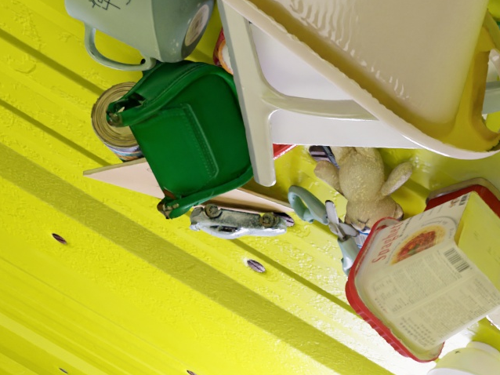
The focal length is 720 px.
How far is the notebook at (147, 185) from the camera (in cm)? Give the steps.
Endpoints: (84, 171), (291, 210)
Actual size ≈ 25.0 cm
Size in pixels = sqrt((291 - 84)^2 + (210 - 171)^2) = 211 px
Distance from the camera = focal length * actual size / size in pixels = 720 * 25.0 / 211 = 85.3 cm
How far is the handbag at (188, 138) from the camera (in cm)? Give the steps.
Endpoints: (153, 67), (223, 193)
Actual size ≈ 13.6 cm
Size in pixels = sqrt((223 - 153)^2 + (193 - 67)^2) = 144 px
Distance from the camera = focal length * actual size / size in pixels = 720 * 13.6 / 144 = 68.0 cm
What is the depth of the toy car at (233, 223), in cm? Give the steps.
Endpoints: (189, 217), (286, 230)
Actual size ≈ 12.2 cm
Size in pixels = sqrt((286 - 189)^2 + (230 - 217)^2) = 98 px
Distance from the camera = focal length * actual size / size in pixels = 720 * 12.2 / 98 = 89.6 cm
